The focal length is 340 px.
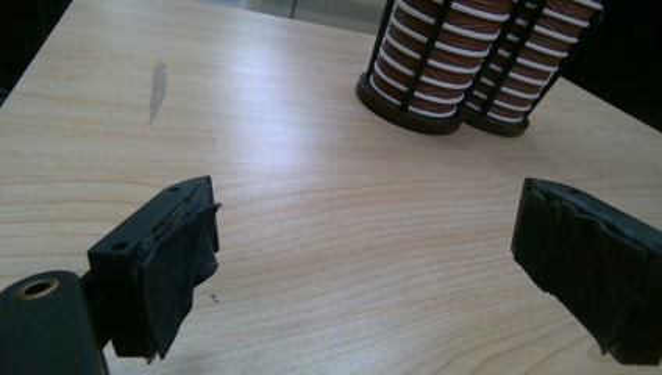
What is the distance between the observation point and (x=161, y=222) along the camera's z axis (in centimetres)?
7.0

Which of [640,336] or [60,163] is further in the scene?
[60,163]

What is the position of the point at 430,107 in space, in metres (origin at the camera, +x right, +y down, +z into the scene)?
(0.085, -0.069, 0.291)

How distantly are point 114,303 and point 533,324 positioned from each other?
0.178m

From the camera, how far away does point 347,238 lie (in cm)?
17.6

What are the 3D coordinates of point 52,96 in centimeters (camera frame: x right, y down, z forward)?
(-16.6, -5.4, 20.0)

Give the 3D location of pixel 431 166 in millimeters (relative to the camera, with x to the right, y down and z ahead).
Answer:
(76, -16, 257)

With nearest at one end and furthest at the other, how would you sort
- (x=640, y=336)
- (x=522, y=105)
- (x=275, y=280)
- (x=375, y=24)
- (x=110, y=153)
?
1. (x=640, y=336)
2. (x=275, y=280)
3. (x=110, y=153)
4. (x=522, y=105)
5. (x=375, y=24)

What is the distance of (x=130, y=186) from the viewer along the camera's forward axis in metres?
0.163

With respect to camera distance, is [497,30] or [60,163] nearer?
[60,163]

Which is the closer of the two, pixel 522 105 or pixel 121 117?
pixel 121 117

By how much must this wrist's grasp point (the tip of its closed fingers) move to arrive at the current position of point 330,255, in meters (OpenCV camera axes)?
(-0.010, 0.025, 0.051)

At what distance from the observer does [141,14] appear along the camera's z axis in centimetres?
33.5

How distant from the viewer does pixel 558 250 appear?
0.081 metres

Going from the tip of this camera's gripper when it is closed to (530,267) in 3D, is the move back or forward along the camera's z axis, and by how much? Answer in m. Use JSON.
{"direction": "back", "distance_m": 0.023}

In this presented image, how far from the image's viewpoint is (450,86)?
0.912 ft

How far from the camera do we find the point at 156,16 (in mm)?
343

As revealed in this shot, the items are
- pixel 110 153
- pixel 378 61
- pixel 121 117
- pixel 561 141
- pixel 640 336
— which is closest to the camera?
pixel 640 336

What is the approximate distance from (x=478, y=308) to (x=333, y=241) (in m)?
0.077

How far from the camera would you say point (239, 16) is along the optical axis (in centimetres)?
41.5

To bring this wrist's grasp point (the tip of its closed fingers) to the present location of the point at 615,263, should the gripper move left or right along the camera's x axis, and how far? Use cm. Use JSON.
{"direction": "right", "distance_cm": 4.7}

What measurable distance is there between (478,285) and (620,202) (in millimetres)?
224

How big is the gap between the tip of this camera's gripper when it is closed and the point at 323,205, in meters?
0.078

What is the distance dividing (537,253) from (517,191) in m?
0.200

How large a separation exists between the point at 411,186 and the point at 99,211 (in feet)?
0.577

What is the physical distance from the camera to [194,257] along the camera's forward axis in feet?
0.264

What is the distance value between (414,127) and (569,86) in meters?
0.521
